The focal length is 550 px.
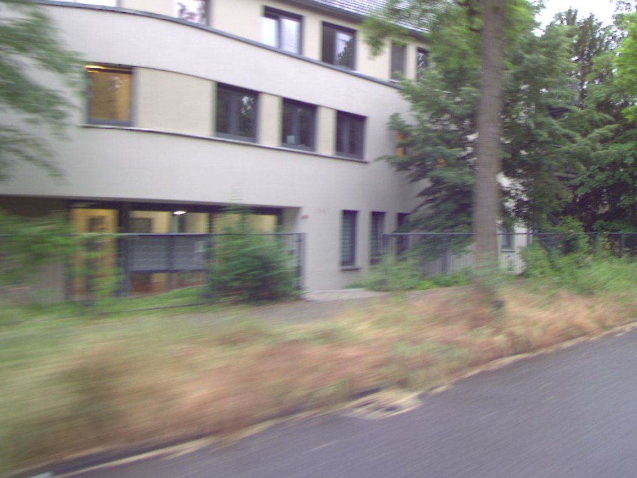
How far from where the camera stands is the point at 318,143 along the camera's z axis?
51.2 feet

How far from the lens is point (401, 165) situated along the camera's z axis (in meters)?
15.8

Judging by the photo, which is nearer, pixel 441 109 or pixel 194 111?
pixel 194 111

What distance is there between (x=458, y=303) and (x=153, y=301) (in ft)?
17.3

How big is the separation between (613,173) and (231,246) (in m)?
20.7

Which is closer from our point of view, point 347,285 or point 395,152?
point 347,285

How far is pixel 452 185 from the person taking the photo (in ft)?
46.8

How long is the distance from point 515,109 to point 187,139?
1055 centimetres

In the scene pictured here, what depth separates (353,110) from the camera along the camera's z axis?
16.4m

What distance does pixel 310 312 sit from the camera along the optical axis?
29.1 feet

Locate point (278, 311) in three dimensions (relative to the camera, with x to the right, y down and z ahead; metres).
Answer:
(-0.64, 1.12, 8.89)

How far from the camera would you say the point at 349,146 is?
16575mm

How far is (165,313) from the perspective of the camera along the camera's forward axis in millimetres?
8627

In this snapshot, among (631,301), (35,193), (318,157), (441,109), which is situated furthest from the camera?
(318,157)

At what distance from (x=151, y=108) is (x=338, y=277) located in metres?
6.91

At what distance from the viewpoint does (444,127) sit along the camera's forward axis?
1561 cm

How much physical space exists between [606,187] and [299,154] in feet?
62.5

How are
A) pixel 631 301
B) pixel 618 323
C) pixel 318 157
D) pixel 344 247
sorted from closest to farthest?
pixel 618 323 → pixel 631 301 → pixel 318 157 → pixel 344 247

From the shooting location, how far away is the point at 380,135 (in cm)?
1716

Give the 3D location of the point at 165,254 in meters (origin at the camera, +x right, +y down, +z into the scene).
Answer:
(-3.97, 0.39, 14.55)

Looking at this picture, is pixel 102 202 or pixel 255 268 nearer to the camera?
pixel 255 268

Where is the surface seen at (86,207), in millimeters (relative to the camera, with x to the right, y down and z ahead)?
(-5602, -735, 13566)

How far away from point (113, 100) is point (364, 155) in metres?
7.44
